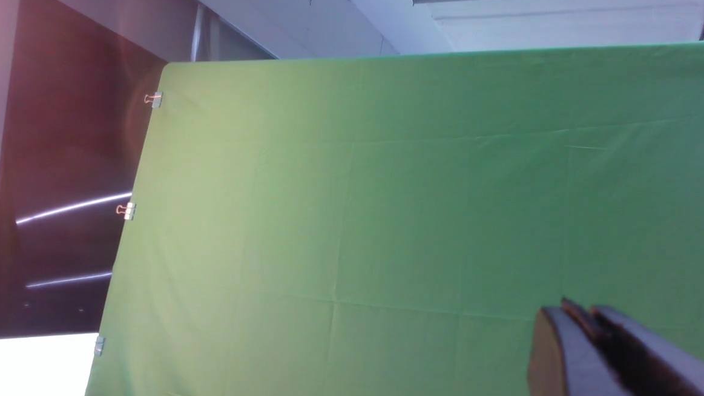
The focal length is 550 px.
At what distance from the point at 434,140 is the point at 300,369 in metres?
0.36

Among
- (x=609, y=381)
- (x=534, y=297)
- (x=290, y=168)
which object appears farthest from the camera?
(x=290, y=168)

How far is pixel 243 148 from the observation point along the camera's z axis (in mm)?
855

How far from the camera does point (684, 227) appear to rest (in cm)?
57.2

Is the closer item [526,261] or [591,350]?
[591,350]

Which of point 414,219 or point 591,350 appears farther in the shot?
point 414,219

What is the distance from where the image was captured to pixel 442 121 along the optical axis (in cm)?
72.0

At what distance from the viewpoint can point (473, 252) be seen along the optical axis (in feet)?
2.22

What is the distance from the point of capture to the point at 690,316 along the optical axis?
1.836ft

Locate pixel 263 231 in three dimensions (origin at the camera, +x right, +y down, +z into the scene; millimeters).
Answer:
(-132, 49, 815)

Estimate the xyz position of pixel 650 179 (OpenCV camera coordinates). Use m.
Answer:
(0.327, -0.020, 0.596)

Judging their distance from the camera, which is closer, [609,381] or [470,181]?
[609,381]

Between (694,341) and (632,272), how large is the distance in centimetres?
8.8

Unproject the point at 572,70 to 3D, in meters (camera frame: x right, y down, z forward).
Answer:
(0.266, -0.154, 0.658)

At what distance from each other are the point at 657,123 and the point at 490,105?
190 millimetres

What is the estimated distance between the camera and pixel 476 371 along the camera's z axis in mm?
663

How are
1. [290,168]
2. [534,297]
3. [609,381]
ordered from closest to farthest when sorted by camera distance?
[609,381] < [534,297] < [290,168]

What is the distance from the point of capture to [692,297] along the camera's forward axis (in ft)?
1.84

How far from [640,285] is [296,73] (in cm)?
54.8

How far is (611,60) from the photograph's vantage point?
0.64 m

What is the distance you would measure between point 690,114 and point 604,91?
0.09 metres

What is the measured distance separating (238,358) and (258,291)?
10.0 centimetres

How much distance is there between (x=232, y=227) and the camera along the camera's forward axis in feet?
2.75
